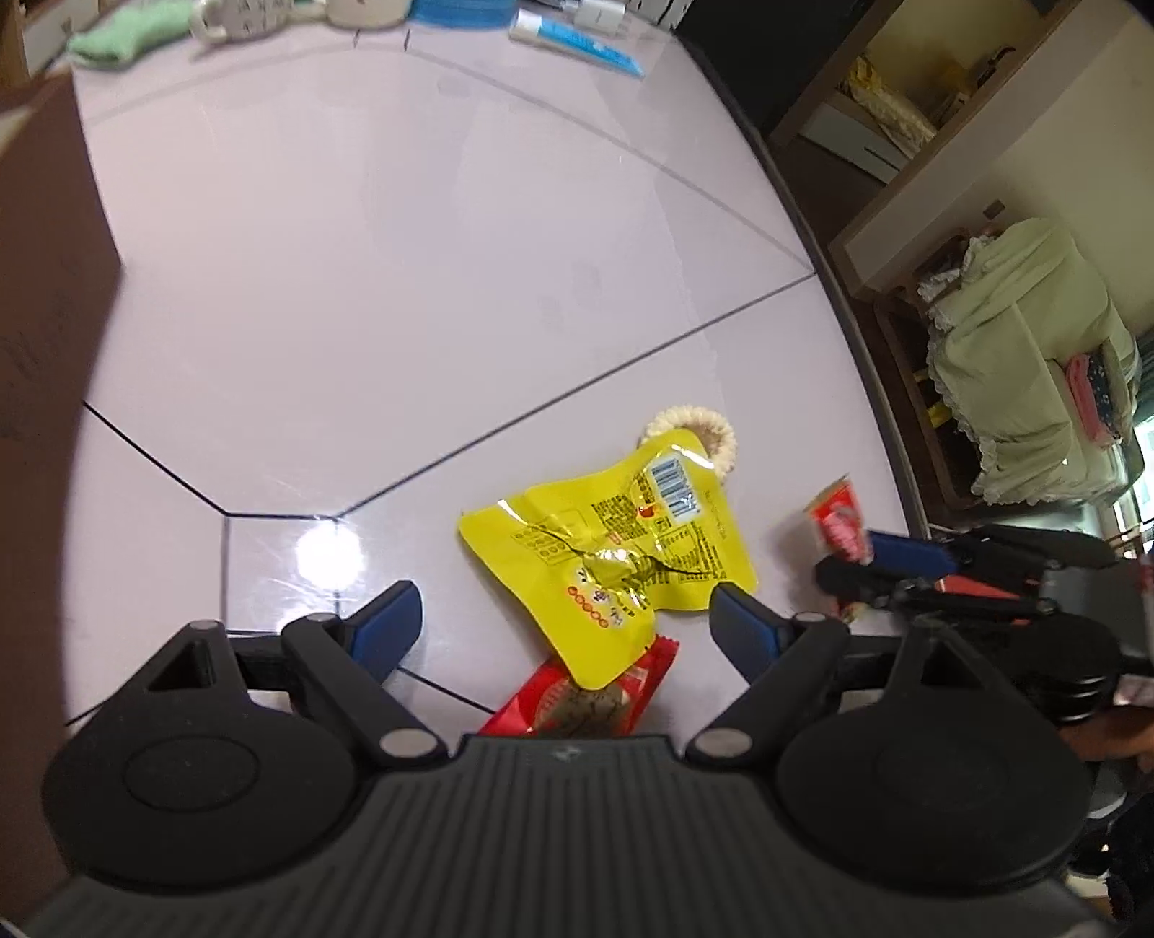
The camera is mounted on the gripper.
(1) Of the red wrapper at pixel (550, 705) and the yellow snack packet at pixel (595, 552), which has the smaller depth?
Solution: the red wrapper
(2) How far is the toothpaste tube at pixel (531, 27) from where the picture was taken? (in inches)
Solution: 15 in
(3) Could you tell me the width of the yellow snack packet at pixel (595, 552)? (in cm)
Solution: 7 cm
